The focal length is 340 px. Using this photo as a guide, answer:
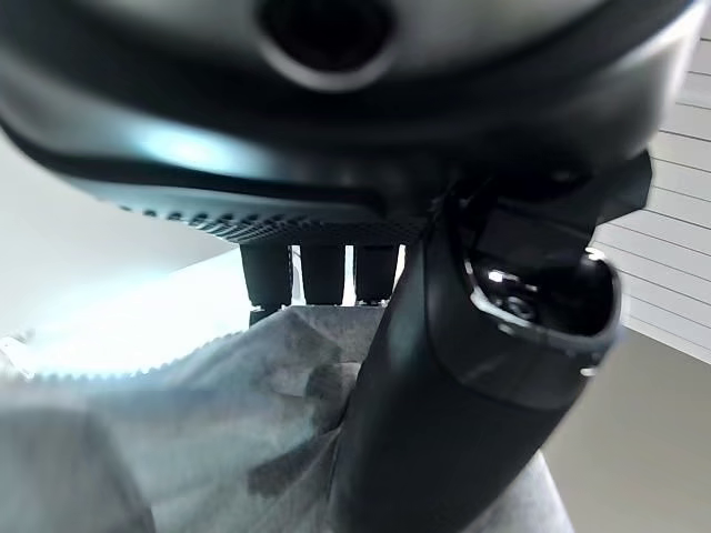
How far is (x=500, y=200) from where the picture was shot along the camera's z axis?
0.206 ft

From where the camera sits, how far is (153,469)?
0.295 feet

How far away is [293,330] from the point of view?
0.380ft

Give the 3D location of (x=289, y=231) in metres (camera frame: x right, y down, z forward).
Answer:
(-0.021, -0.012, 0.087)

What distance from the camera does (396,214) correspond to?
2.83 inches

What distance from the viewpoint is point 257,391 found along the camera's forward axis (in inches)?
4.10

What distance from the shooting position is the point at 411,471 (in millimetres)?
83

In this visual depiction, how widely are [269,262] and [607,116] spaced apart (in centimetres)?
10.2

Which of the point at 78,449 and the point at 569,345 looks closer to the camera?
the point at 569,345

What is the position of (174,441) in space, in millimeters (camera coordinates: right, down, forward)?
(-54, 45, 93)

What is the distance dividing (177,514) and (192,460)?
0.59 inches

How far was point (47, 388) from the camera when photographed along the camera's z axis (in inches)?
3.71

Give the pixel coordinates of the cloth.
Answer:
(211, 410)

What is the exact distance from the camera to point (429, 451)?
0.078 meters

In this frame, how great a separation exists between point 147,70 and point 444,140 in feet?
0.137

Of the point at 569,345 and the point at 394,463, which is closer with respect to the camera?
the point at 569,345

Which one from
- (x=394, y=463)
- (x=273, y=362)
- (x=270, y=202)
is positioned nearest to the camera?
(x=270, y=202)

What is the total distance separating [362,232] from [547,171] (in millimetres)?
44
